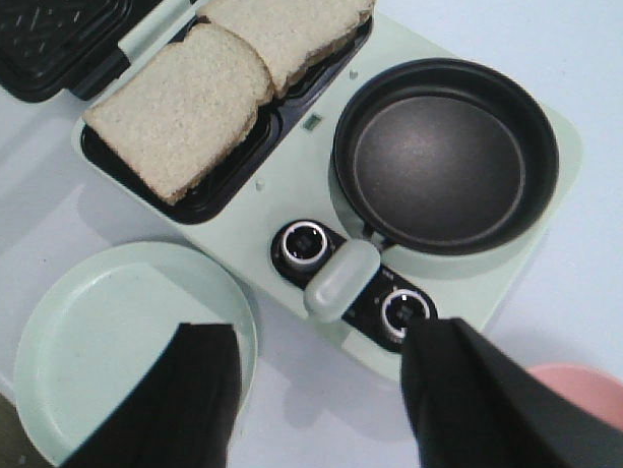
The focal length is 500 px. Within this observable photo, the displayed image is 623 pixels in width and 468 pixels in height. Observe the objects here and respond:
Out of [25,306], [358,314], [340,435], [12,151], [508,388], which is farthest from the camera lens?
[12,151]

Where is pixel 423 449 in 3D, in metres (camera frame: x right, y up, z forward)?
(0.022, -0.042, 0.100)

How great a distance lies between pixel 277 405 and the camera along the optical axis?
39.3cm

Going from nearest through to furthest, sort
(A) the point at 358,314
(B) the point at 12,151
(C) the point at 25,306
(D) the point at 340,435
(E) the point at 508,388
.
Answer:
(E) the point at 508,388 → (A) the point at 358,314 → (D) the point at 340,435 → (C) the point at 25,306 → (B) the point at 12,151

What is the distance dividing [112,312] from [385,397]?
0.230 m

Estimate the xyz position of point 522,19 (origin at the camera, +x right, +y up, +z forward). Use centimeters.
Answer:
(21.3, 21.6, 50.6)

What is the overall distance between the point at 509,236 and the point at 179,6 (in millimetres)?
335

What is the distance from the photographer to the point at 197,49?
404mm

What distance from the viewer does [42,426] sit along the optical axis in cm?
38.1

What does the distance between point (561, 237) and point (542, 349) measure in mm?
99

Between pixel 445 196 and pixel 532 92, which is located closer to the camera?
pixel 445 196

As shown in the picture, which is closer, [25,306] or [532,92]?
[25,306]

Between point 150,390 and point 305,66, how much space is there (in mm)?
361

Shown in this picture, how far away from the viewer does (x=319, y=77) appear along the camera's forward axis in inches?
16.50

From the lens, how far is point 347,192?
1.208ft

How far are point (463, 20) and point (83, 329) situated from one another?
0.457m

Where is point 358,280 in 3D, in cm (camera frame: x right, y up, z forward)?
(3.0, -3.0, 32.2)

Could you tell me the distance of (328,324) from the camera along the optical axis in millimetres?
353

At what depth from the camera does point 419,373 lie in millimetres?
99

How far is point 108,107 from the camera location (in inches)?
15.74

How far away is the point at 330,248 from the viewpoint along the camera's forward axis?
0.357 meters

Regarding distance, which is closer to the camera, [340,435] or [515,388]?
[515,388]

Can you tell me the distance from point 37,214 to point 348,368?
303mm
